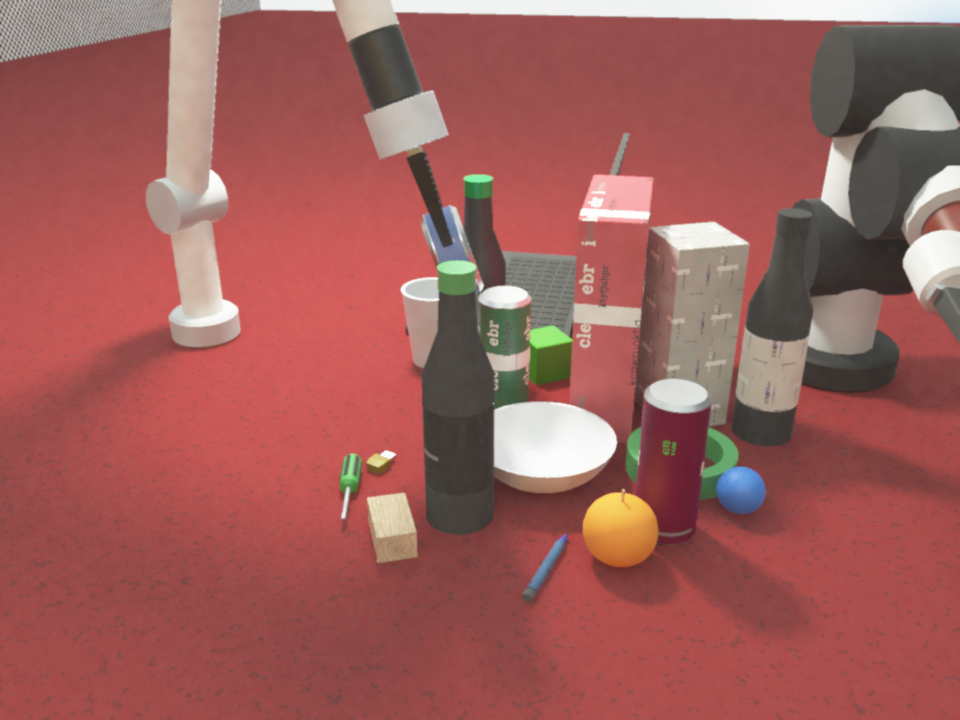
1. the depth at the box seen at <610, 298>?
A. 85 cm
B. 26 cm
C. 39 cm
D. 57 cm
A. 85 cm
2. the depth at the surface at <794, 403>?
A. 131 cm
B. 193 cm
C. 89 cm
C. 89 cm
3. the depth at the bottle seen at <775, 339>?
A. 24 cm
B. 45 cm
C. 85 cm
C. 85 cm
